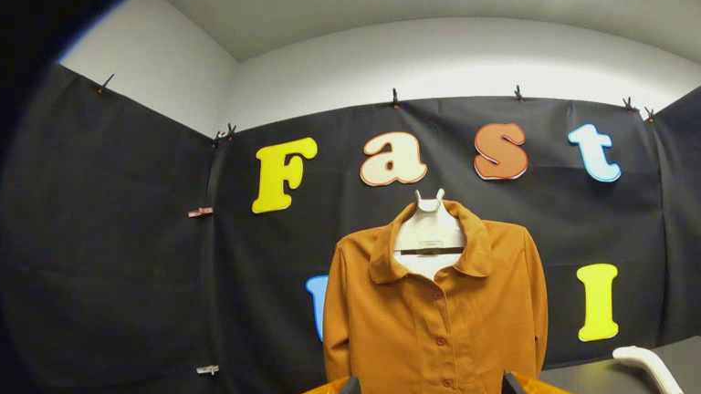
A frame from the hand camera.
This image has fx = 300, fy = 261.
1. Which one's nearer, the point at column 294, row 66 or the brown buttoned shirt at column 437, row 341?
brown buttoned shirt at column 437, row 341
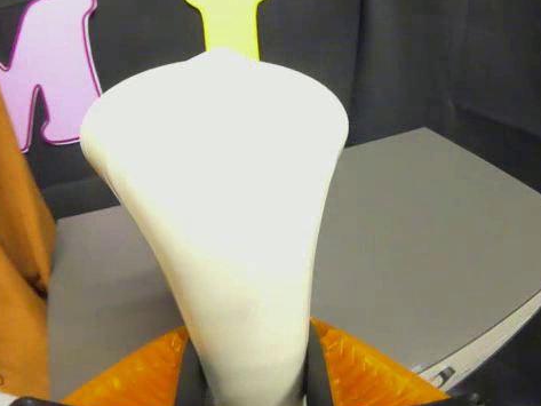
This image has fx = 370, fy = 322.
2. Which one's nearer, the grey tabletop at column 430, row 244 or the white garment steamer at column 229, row 222?
white garment steamer
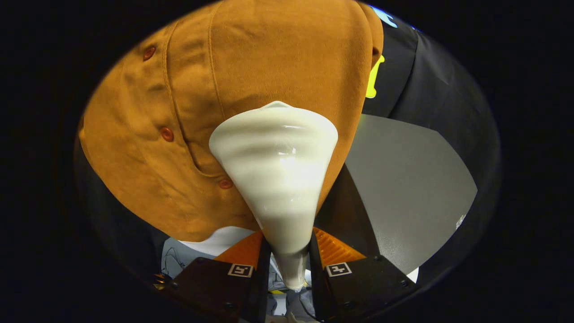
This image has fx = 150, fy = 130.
3. Which one's nearer, the point at column 381, row 243 or the point at column 364, row 153?
point at column 381, row 243
